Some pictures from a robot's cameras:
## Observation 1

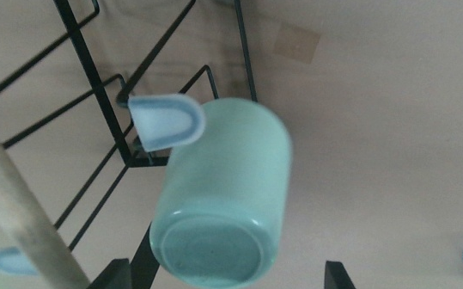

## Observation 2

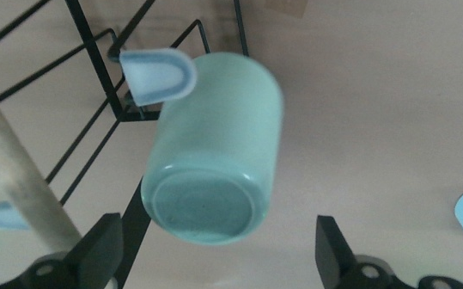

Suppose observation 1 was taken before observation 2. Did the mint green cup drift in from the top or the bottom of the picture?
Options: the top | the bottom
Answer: the bottom
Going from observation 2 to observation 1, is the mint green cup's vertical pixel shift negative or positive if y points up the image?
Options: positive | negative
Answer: negative
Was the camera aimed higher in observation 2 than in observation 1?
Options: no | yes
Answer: no
